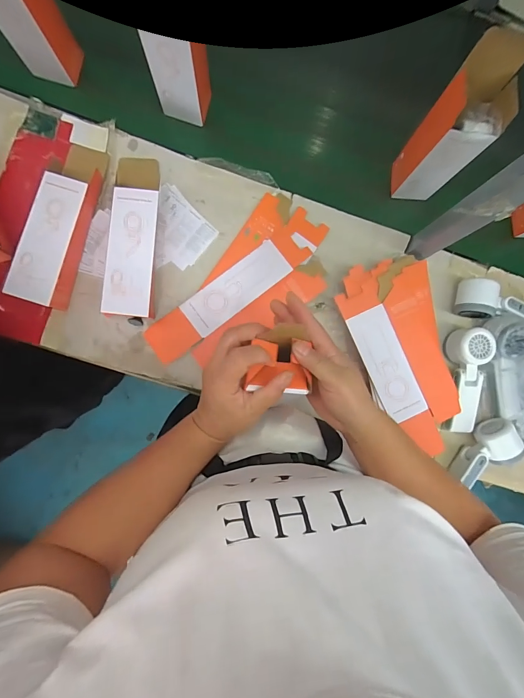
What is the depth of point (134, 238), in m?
0.483
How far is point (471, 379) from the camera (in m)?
0.538
